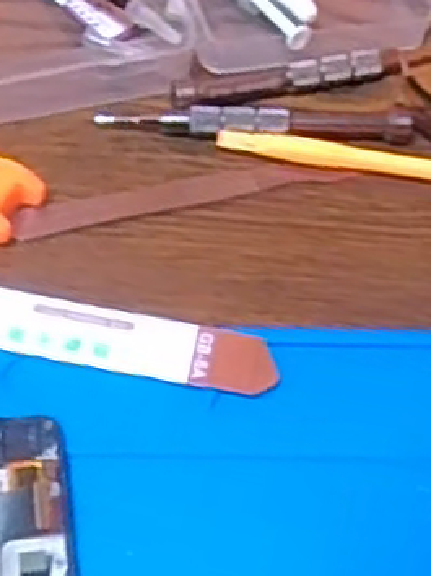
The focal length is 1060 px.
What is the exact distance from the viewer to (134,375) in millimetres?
304

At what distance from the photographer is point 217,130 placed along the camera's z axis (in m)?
0.358

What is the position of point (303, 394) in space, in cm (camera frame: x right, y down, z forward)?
(2.5, 3.1, 30.4)

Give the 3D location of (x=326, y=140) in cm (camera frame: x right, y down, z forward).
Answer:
(3.7, -4.9, 36.2)

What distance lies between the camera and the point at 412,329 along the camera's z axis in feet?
1.074

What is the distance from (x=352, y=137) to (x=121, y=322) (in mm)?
109

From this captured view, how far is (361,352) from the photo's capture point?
0.317 metres

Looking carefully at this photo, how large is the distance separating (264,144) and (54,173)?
0.230 feet

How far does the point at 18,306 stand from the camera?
31.2cm

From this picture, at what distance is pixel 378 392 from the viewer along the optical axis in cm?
30.8

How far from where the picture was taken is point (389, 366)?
31.4cm

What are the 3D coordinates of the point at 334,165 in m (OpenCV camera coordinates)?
(0.039, -0.040, 0.359)

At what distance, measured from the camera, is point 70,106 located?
0.364m

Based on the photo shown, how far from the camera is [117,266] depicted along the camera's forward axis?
0.332 m
